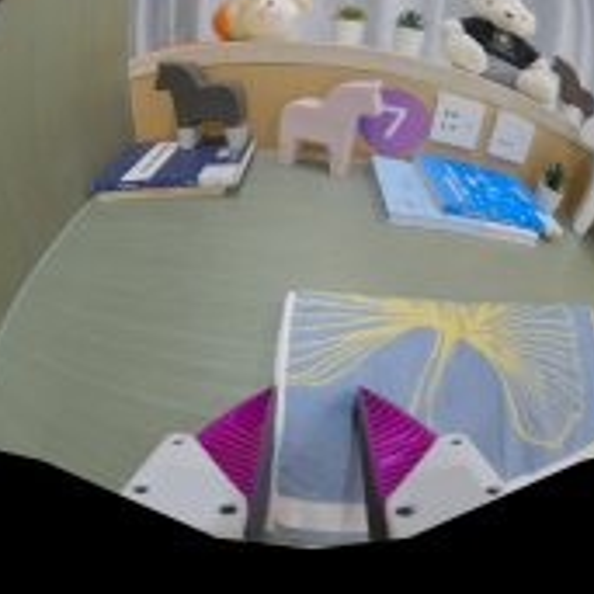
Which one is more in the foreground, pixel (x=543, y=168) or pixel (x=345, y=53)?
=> Pixel (x=345, y=53).
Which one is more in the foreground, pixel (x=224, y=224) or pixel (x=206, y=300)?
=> Pixel (x=206, y=300).
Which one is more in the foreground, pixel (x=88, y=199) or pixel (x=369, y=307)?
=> Pixel (x=369, y=307).
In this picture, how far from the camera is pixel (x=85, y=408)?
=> About 18.3 cm.
